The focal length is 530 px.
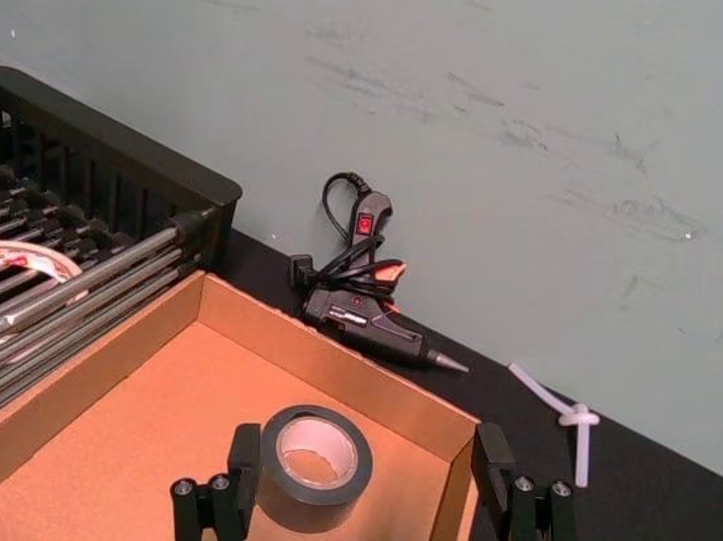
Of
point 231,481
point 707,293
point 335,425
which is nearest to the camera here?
point 231,481

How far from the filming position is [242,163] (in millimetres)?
423

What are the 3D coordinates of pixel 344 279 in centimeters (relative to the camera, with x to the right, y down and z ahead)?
(-1.2, 0.6, 36.3)

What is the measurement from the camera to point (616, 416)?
0.393m

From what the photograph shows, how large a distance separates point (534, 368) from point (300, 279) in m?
0.190

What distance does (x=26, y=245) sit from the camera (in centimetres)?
31.8

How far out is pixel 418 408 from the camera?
30.9 cm

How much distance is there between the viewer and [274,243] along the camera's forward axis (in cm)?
44.5

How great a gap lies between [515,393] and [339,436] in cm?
16.8

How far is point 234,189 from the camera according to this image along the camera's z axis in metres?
0.327

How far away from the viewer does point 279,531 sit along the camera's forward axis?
24.9cm

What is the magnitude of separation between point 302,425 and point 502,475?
0.140 m

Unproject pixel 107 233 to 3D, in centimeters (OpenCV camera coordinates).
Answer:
(-17.8, -2.6, 36.3)

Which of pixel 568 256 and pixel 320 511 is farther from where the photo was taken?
pixel 568 256

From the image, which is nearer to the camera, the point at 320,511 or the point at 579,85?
the point at 320,511

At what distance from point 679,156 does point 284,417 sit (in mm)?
266

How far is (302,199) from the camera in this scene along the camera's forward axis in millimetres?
414

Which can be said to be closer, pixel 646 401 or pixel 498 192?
pixel 498 192

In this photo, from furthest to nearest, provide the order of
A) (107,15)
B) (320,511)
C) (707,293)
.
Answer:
1. (107,15)
2. (707,293)
3. (320,511)

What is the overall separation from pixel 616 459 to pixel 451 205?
212mm

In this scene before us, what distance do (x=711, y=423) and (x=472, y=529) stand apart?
0.204 metres

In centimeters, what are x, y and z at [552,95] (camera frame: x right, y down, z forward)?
(11.3, -10.4, 31.5)

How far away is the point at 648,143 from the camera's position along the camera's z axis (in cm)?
30.7
